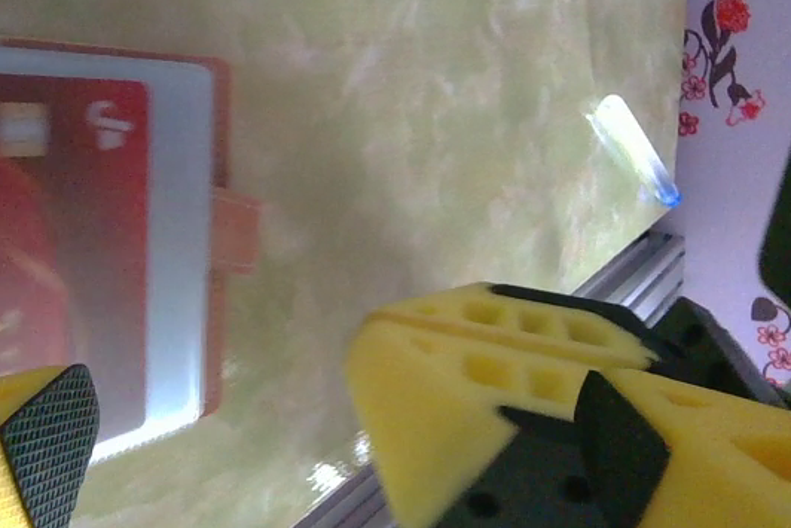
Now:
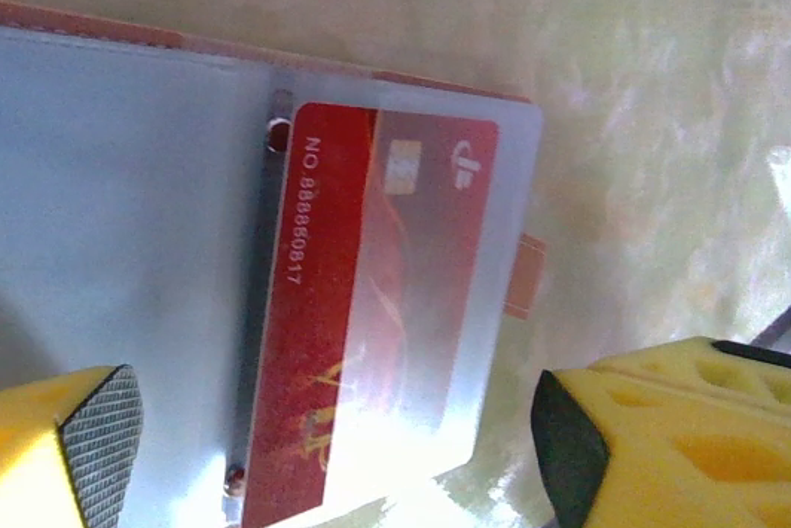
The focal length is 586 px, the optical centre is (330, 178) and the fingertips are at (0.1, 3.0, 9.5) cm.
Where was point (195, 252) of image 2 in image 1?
out of view
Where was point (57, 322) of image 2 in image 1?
out of view
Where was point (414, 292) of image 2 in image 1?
[72, 255]
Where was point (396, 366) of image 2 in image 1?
[65, 331]
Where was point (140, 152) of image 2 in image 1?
out of view
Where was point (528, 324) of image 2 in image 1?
[279, 281]
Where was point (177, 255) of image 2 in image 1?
out of view
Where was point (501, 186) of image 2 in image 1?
[168, 145]
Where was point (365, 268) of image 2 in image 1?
out of view
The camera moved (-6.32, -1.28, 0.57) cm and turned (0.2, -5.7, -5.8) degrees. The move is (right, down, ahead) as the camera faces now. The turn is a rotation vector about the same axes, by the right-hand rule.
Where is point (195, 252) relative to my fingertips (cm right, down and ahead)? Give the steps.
In image 1: out of view, so can't triangulate
Depth ≈ 9.7 cm
Right of the camera = (x - centre x) · depth / focal length = (195 - 330) · 9.7 / 586 = -2.2 cm
Down from the camera = (y - centre y) · depth / focal length = (252 - 178) · 9.7 / 586 = 1.2 cm
Offset = (right, down, depth) - fingertips = (-2.2, 1.2, 9.7) - (0.1, 3.0, 9.5) = (-2.3, -1.8, 0.2) cm
Between the fingers? maybe
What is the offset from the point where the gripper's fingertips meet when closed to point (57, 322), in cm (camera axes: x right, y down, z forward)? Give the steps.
In image 1: out of view, so can't triangulate
Depth ≈ 8.5 cm
Right of the camera = (x - centre x) · depth / focal length = (57 - 330) · 8.5 / 586 = -4.0 cm
Down from the camera = (y - centre y) · depth / focal length = (322 - 178) · 8.5 / 586 = 2.1 cm
Offset = (right, down, depth) - fingertips = (-4.0, 2.1, 8.5) - (0.1, 3.0, 9.5) = (-4.1, -0.9, -1.0) cm
Between the fingers? maybe
